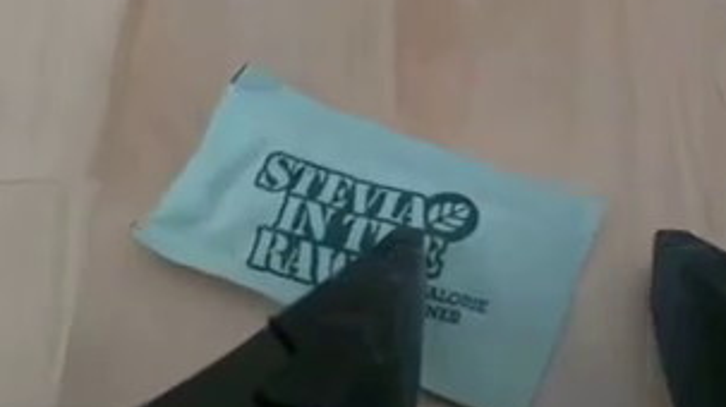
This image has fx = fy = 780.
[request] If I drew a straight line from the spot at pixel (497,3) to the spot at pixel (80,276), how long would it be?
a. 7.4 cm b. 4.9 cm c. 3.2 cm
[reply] a
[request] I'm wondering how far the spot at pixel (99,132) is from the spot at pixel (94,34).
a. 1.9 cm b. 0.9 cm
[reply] a
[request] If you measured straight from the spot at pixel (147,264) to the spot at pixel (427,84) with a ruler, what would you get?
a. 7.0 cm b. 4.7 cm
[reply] b
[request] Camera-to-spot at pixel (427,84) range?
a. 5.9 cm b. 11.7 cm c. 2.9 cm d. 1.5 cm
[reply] b
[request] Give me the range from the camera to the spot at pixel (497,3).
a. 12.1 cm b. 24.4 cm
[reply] a
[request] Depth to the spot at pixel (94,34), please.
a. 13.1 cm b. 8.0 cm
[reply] a
